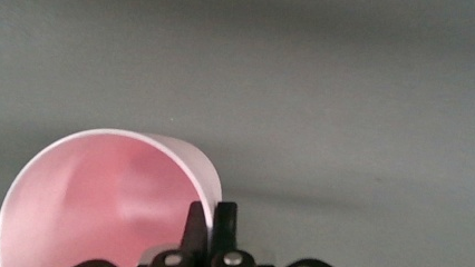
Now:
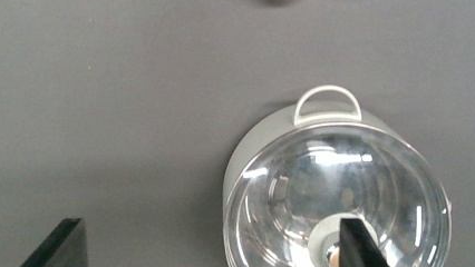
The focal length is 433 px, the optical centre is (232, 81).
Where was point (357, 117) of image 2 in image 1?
out of view
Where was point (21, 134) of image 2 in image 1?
out of view
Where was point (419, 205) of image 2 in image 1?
out of view
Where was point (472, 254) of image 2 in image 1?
out of view
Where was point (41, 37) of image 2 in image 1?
out of view
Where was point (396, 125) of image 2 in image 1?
out of view
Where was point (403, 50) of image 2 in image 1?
out of view
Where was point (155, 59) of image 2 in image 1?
out of view
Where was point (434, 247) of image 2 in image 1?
out of view
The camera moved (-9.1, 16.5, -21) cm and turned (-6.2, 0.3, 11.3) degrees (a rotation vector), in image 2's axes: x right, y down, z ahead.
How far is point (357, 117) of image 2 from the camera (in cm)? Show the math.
Match in image 1: out of view, so can't triangulate
Estimated depth ~ 45.1 cm
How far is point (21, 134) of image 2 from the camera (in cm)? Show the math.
Match in image 1: out of view, so can't triangulate
Estimated depth ~ 58.0 cm
